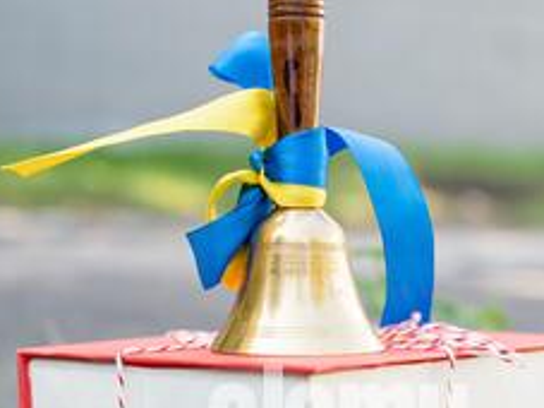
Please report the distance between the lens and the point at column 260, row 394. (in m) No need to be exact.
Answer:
Around 0.84 m.
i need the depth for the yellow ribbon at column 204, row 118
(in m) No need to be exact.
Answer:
Approximately 0.90 m.
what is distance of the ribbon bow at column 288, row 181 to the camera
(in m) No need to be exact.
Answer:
Roughly 0.90 m from the viewpoint.
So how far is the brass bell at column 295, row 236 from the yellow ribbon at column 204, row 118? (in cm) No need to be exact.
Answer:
Just about 6 cm.
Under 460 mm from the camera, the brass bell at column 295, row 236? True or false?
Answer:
False
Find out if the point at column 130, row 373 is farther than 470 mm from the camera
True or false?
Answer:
True
